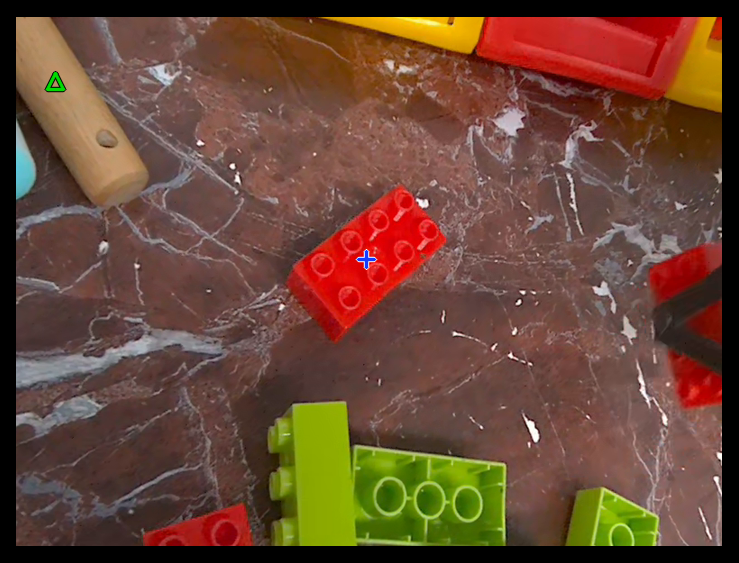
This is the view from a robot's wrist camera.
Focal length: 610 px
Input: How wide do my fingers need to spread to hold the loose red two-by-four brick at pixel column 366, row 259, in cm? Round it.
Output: Approximately 3cm.
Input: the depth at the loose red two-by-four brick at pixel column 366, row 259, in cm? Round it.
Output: Estimated at 25cm.
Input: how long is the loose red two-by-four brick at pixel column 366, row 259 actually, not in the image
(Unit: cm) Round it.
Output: 7cm end to end.
